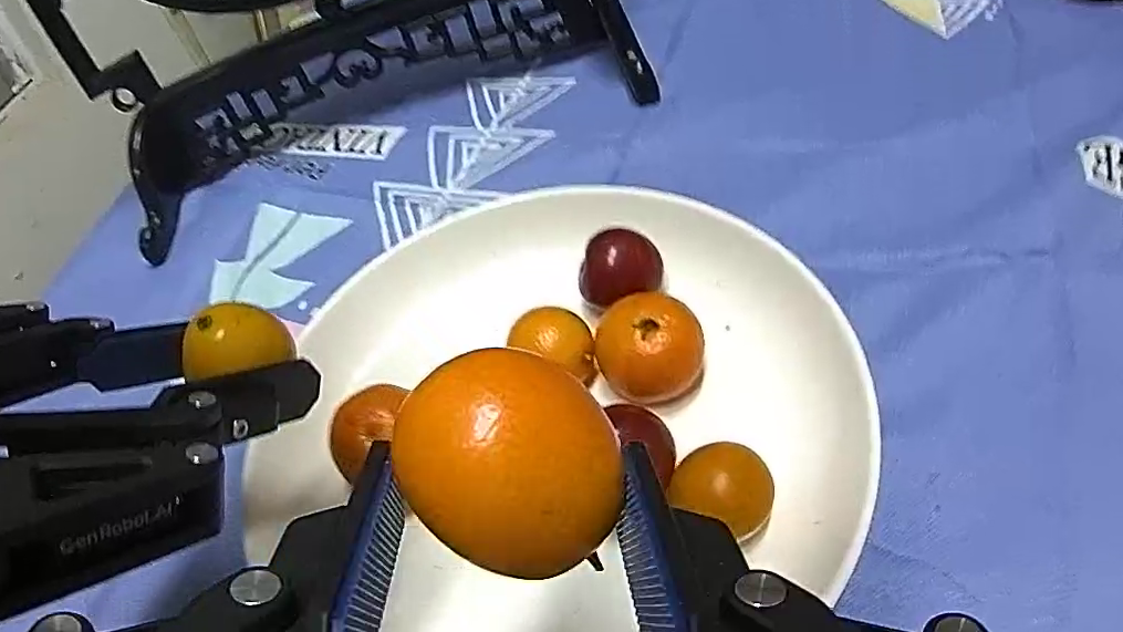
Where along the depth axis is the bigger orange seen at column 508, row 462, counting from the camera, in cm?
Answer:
10.0 cm
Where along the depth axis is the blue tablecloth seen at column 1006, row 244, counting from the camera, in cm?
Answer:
26.5 cm
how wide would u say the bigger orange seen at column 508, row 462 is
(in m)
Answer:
0.039 m
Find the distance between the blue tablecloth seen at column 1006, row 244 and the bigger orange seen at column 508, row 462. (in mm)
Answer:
294 mm
